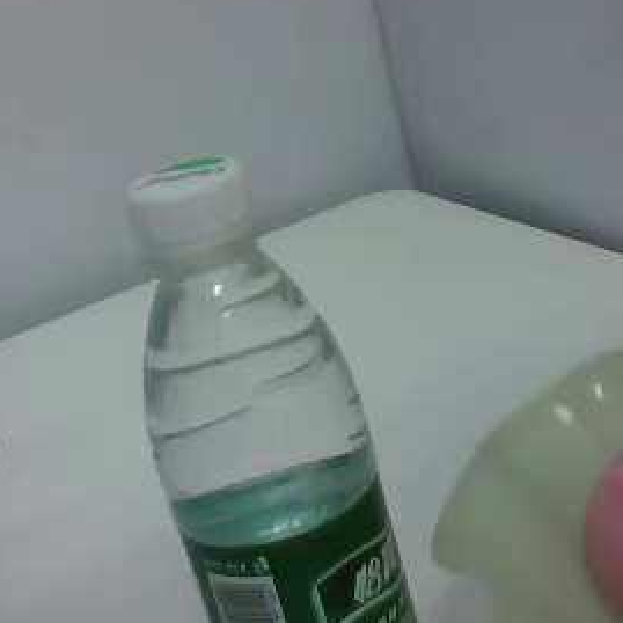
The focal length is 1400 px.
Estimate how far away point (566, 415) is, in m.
0.466
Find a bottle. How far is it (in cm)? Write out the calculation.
Position in the image: (279, 510)
Endpoints: (169, 499), (369, 433)
Span in pixels = √((369 − 169)² + (499 − 433)²) = 211 px
Real span ≈ 5.8 cm
Distance from the camera = focal length × real span ÷ span in pixels = 1400 × 5.8 ÷ 211 = 38.5 cm
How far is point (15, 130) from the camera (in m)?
0.826
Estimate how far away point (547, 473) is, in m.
0.452
